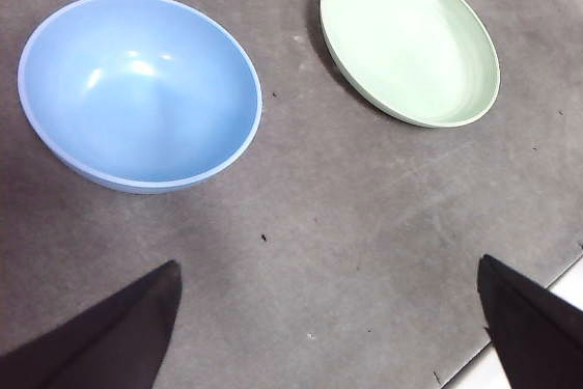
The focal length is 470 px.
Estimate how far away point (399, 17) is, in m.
0.49
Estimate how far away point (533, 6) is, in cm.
62.8
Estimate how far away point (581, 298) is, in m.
0.43
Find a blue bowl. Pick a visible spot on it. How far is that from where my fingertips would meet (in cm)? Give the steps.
Where the fingertips would meet: pixel (335, 271), depth ~ 12.3 cm
Blue bowl: pixel (140, 90), depth ~ 32.8 cm
Ahead = object depth - fingertip depth = 32.8 - 12.3 = 20.5 cm
Right of the fingertips ~ -13.3 cm
Down from the fingertips ~ -7.7 cm
Straight-line distance = sqrt(ahead**2 + right**2 + down**2) = sqrt(20.5**2 + (-13.3)**2 + (-7.7)**2) = 25.6 cm
